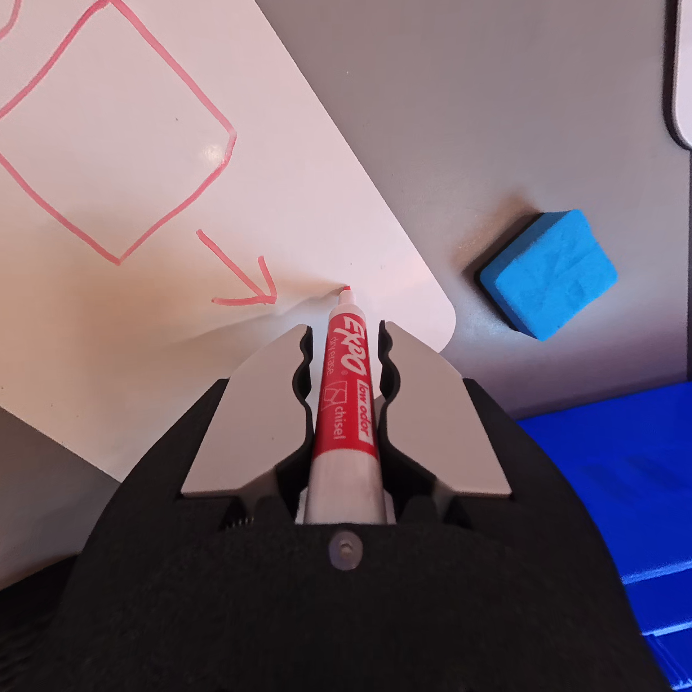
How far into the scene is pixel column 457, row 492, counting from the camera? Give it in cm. 6.2 centimetres
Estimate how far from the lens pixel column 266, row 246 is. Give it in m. 0.146 metres
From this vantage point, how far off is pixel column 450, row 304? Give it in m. 0.166 metres
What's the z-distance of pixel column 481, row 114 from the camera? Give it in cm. 13.5 centimetres
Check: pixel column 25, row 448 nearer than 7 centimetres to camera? no
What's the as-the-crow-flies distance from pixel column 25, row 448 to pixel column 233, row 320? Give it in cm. 15.0 centimetres
